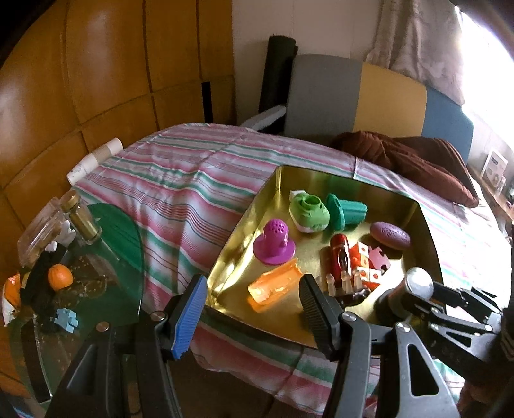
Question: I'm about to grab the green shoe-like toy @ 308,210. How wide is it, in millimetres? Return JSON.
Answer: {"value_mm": 57}

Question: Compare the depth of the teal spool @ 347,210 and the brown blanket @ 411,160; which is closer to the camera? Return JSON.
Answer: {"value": "teal spool"}

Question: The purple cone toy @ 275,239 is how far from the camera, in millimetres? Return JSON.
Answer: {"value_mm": 233}

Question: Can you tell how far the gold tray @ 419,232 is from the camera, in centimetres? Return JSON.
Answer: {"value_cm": 24.3}

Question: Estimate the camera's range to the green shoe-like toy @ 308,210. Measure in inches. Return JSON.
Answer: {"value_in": 10.3}

